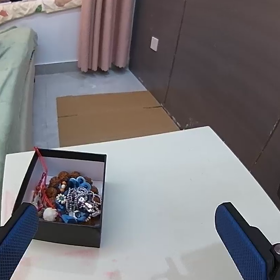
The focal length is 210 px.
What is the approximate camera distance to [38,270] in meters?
0.20

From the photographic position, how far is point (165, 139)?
0.43 metres

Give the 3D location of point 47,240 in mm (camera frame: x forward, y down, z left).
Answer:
(228, 128, 116)

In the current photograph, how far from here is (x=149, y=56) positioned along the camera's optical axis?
142.3cm

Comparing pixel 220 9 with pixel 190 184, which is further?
pixel 220 9

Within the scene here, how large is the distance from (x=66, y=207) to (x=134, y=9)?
5.397 feet

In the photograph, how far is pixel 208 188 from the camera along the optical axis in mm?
342

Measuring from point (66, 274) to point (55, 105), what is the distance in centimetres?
120.7

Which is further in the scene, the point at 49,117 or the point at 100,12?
the point at 100,12

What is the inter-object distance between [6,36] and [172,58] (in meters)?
1.02

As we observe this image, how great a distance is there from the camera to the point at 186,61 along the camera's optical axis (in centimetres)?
106.5

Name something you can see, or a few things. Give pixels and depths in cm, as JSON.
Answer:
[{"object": "white table", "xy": [158, 212], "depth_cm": 29.7}, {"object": "small black box", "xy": [68, 235], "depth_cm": 21.4}, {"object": "dark panelled wall", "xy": [243, 40], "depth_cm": 69.1}]

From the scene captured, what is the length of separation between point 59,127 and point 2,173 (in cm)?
80.8

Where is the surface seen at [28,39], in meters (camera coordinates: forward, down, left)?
(0.981, -0.577, 0.625)

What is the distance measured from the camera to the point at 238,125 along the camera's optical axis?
2.650 feet

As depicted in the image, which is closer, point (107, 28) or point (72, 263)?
point (72, 263)

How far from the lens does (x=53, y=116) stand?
3.805 feet

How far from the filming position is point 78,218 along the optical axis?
9.16 inches
